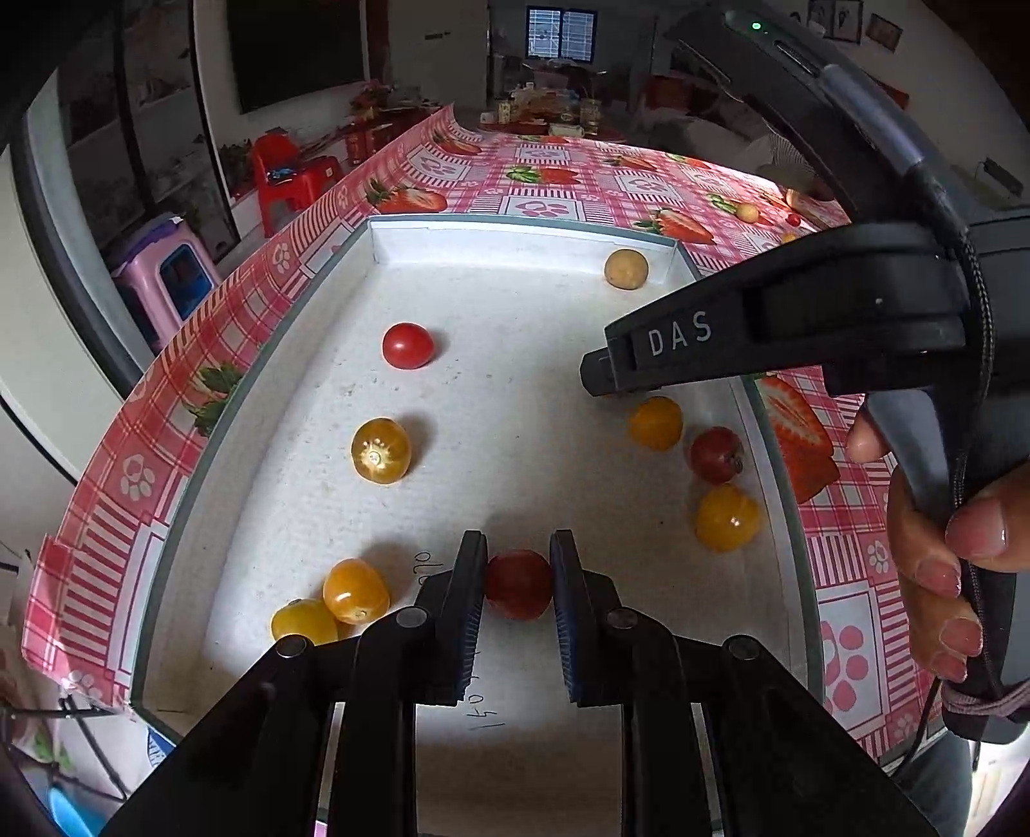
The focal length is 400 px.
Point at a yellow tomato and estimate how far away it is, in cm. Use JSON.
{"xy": [655, 423], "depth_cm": 14.9}
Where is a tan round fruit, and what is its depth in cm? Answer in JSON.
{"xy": [626, 269], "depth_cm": 22.1}
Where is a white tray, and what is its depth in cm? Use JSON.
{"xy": [515, 230], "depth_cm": 22.8}
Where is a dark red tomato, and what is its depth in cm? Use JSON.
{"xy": [519, 583], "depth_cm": 11.0}
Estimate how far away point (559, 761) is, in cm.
9.1
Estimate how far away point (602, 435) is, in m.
0.163
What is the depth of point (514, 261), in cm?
24.1
